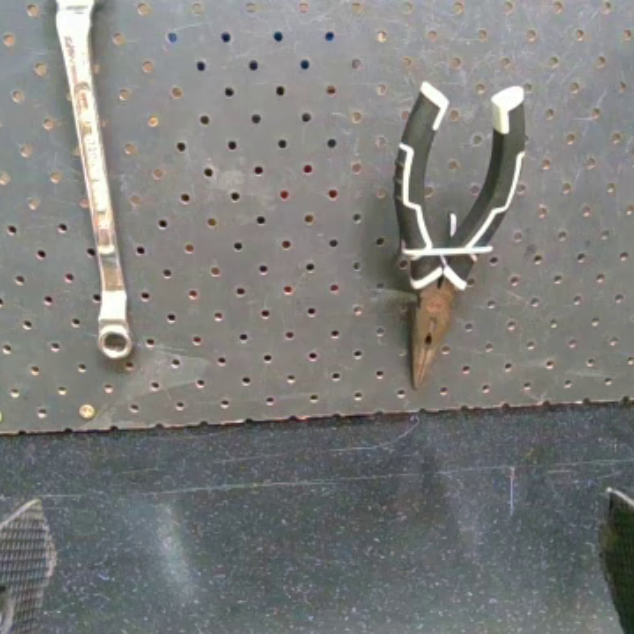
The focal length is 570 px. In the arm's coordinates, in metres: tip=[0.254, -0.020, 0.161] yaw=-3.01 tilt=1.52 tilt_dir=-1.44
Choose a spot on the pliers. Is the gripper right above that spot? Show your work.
Pliers: at (439, 263)
Where the gripper would land: below the image
Offset right in the image ~ 0.051 m
Offset up in the image ~ 0.199 m
Image right, in the arm's axes = (cos(yaw), sin(yaw)) = (cos(-3.01), sin(-3.01)) = (-0.991, -0.131)
Image up, in the arm's axes = (-sin(yaw), cos(yaw)) = (0.131, -0.991)
Move = offset right * image right + offset up * image up = 0.051 * (-0.991, -0.131) + 0.199 * (0.131, -0.991) = (-0.024, -0.204) m
Target = tip + move = (0.254, -0.020) + (-0.024, -0.204) = (0.230, -0.224) m
Distance to move = sqrt((-0.024)**2 + (-0.204)**2) = 0.205 m
Lined up (within 0.02 m)? 0.205 >= 0.02, so no
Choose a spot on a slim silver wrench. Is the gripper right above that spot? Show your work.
Slim silver wrench: at (74, 29)
Where the gripper would land: below the image
Offset right in the image ~ -0.126 m
Offset up in the image ~ 0.220 m
Image right, in the arm's axes = (cos(yaw), sin(yaw)) = (cos(-3.01), sin(-3.01)) = (-0.991, -0.131)
Image up, in the arm's axes = (-sin(yaw), cos(yaw)) = (0.131, -0.991)
Move = offset right * image right + offset up * image up = -0.126 * (-0.991, -0.131) + 0.220 * (0.131, -0.991) = (0.154, -0.202) m
Target = tip + move = (0.254, -0.020) + (0.154, -0.202) = (0.408, -0.222) m
Distance to move = sqrt(0.154**2 + (-0.202)**2) = 0.254 m
Lined up (within 0.02 m)? 0.254 >= 0.02, so no
